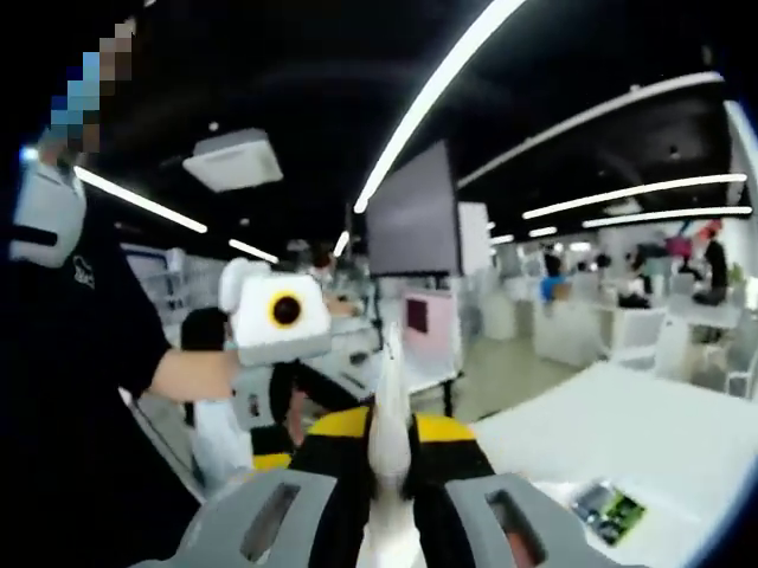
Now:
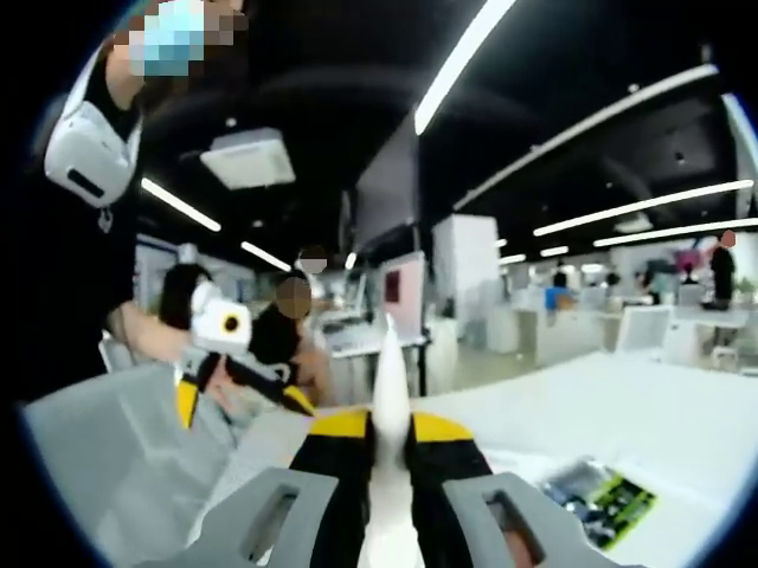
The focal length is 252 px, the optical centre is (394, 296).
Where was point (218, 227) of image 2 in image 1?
[204, 229]
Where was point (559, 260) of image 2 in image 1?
[548, 241]
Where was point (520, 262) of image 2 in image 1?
[508, 242]
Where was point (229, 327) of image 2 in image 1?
moved
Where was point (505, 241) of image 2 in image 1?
[494, 224]
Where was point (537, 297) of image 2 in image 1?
[532, 287]
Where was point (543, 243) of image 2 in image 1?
[531, 224]
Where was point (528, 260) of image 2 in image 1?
[517, 241]
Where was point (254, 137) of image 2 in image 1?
[238, 140]
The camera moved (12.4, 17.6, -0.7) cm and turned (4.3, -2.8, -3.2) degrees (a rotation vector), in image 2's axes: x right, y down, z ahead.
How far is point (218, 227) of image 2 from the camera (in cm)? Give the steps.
Match in image 1: (204, 229)
Lens distortion: too large to triangulate
Depth ≈ 421.2 cm
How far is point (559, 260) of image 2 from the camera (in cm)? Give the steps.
Match in image 1: (548, 241)
Lens distortion: too large to triangulate
Depth ≈ 421.2 cm
